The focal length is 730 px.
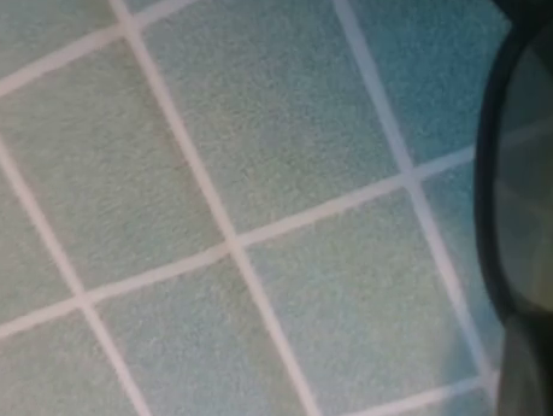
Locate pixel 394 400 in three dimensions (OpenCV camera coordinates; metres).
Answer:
(0.027, 0.045, 0.168)

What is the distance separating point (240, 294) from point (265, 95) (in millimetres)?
46

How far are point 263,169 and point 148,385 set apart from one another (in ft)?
0.200

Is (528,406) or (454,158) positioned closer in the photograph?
(528,406)

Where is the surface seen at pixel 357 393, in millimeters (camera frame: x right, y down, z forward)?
(19, 43, 169)

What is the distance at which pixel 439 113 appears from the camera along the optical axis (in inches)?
5.91

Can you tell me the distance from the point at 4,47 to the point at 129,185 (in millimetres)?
39

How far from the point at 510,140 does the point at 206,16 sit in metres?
0.066

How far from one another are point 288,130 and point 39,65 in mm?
55

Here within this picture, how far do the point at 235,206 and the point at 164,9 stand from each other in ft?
0.143

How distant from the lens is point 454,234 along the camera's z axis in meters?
0.156

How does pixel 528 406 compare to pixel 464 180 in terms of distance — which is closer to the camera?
pixel 528 406

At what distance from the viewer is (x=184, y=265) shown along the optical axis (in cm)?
16.7

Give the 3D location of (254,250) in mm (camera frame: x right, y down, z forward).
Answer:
(-5, 9, 164)

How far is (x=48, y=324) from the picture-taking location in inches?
6.94

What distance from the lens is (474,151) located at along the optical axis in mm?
151

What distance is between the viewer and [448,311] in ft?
0.526

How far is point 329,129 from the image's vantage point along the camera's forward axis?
154mm

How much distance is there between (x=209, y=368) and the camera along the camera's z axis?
173 mm

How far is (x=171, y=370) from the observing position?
17.5 centimetres
